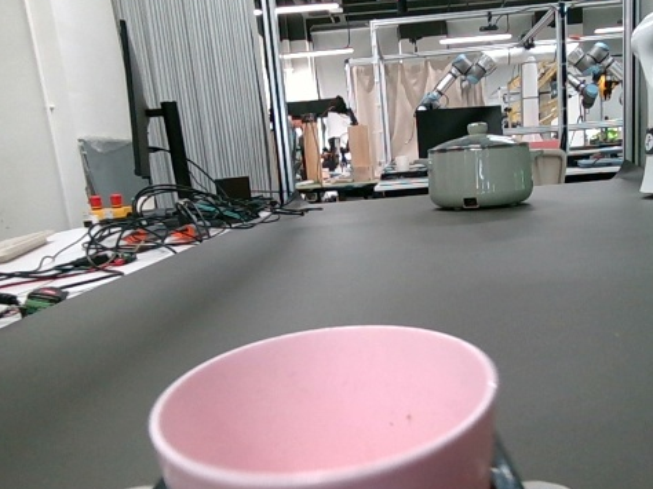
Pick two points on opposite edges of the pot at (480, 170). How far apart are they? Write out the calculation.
Real size ≈ 22.9 cm
Opposite edges: (430, 165), (531, 165)
Size in pixels = 531 - 430 = 101 px
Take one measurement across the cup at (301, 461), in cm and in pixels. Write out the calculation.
Real size ≈ 6.7 cm
Opposite edges: (160, 461), (491, 461)
Size in pixels = 491 - 160 = 331 px
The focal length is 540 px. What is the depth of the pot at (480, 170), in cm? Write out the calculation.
Distance = focal length · real size / size in pixels = 540 · 22.9 / 101 = 122.4 cm
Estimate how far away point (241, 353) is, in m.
0.143
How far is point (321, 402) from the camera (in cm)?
14.8
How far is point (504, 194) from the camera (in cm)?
118.9
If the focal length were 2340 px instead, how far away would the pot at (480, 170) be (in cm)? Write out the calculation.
Distance = focal length · real size / size in pixels = 2340 · 22.9 / 101 = 530.6 cm
